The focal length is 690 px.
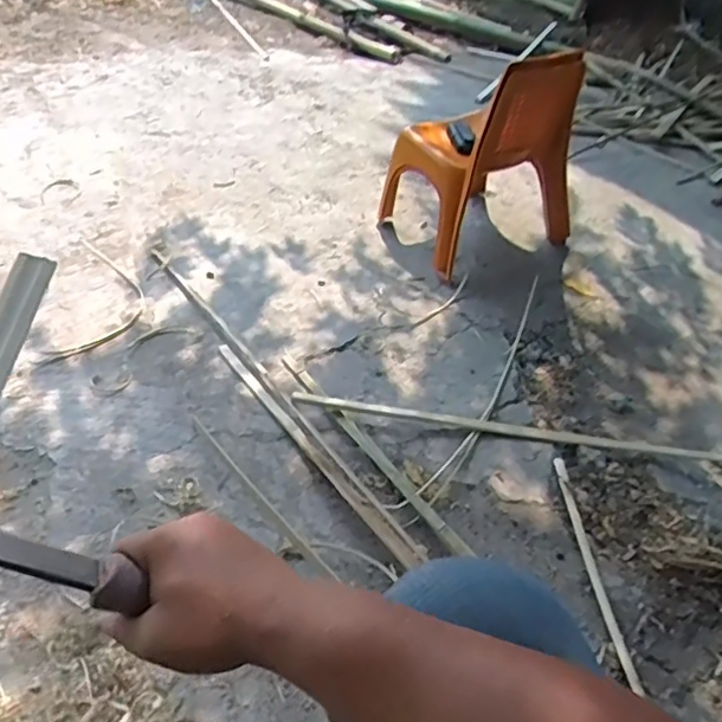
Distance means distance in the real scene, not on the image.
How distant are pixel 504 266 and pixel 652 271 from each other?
17.24 inches

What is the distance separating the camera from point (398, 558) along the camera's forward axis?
944mm

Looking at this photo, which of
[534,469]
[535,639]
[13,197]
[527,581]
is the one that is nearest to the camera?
[535,639]

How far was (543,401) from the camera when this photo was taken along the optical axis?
4.226 feet

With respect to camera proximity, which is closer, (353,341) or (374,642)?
(374,642)

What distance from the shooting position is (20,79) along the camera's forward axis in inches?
94.31

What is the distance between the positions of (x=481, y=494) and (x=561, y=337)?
20.37 inches

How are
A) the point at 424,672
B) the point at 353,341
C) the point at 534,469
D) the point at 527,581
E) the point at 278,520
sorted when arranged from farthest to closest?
the point at 353,341, the point at 534,469, the point at 278,520, the point at 527,581, the point at 424,672

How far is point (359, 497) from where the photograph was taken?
100.8 cm

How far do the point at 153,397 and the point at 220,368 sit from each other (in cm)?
13.3

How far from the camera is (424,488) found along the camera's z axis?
1086mm

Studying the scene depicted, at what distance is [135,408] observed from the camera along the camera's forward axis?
1137 mm

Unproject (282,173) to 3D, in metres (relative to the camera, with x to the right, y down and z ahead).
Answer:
(-0.225, -0.536, 1.960)

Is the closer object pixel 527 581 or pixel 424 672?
pixel 424 672

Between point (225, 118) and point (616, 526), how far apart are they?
182.6 cm

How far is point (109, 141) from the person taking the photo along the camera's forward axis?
2010 mm

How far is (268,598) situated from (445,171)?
1.306 metres

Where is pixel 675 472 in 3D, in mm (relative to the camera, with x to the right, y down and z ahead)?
(553, 197, 1207)

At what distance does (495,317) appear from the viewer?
4.642 feet

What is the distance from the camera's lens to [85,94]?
233.3cm

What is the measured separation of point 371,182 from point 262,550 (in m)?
1.645

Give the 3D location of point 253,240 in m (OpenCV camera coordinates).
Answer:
(-0.255, -0.285, 1.630)
